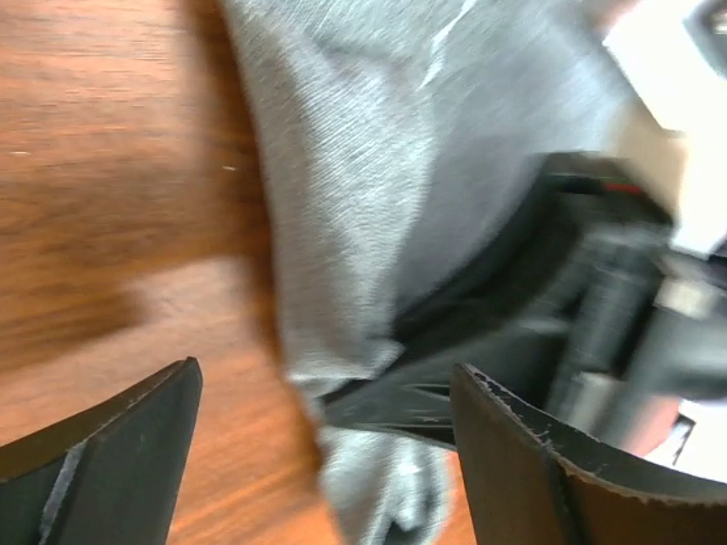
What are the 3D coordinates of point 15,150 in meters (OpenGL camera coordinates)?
(-0.087, 0.031, -0.125)

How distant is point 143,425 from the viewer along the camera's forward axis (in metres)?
0.105

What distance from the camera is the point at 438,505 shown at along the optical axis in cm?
24.2

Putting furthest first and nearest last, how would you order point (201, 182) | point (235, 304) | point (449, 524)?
1. point (449, 524)
2. point (235, 304)
3. point (201, 182)

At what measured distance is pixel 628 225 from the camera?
13.7 centimetres

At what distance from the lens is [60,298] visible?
0.474 feet

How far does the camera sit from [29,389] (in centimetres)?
14.9

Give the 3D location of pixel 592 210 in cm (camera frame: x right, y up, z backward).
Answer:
(6.4, 1.7, -14.5)

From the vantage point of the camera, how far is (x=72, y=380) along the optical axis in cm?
15.6

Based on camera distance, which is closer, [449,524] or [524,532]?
[524,532]

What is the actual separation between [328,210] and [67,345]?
0.291ft

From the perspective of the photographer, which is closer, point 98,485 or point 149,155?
point 98,485

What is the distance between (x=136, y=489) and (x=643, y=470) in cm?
9.3

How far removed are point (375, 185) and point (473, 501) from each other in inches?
3.47

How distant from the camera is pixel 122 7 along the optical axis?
0.127 m

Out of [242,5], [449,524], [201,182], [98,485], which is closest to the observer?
[98,485]

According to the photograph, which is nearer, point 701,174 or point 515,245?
point 701,174

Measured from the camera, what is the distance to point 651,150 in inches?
5.77

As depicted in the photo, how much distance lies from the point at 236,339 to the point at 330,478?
0.086 meters

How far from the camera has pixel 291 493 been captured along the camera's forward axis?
241mm

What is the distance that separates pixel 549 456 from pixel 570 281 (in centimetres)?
7.3

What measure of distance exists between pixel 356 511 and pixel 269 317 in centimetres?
10.5

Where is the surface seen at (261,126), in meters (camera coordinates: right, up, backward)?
(-0.030, 0.042, -0.149)
